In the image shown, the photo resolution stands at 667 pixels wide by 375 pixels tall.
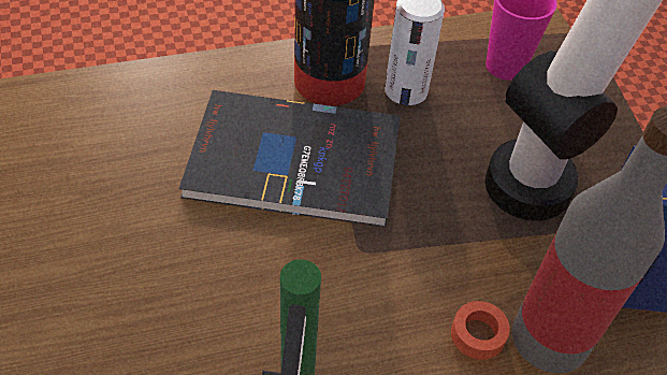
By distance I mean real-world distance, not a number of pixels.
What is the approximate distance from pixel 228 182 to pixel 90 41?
123.2 cm

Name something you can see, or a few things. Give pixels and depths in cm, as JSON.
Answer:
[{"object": "book", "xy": [293, 158], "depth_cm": 84.7}, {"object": "cup", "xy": [516, 30], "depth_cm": 89.8}, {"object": "can", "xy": [414, 46], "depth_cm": 85.4}]

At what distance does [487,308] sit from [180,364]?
29.5 cm

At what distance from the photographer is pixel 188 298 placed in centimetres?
74.8

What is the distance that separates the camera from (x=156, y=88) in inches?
36.52

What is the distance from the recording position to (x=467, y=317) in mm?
734

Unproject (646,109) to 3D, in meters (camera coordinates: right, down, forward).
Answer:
(0.755, -0.189, 1.846)

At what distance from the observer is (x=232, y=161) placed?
0.839 metres

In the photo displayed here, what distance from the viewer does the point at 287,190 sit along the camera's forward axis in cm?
81.8

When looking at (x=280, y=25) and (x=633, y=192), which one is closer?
(x=633, y=192)

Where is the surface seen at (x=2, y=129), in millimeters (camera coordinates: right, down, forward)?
(-375, -66, 874)

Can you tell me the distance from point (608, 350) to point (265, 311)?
33.5cm

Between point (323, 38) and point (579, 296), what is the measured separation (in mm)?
400

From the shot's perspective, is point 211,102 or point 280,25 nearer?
point 211,102

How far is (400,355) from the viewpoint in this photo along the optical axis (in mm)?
720

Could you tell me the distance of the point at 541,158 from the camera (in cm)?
77.8

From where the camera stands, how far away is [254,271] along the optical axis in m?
0.771
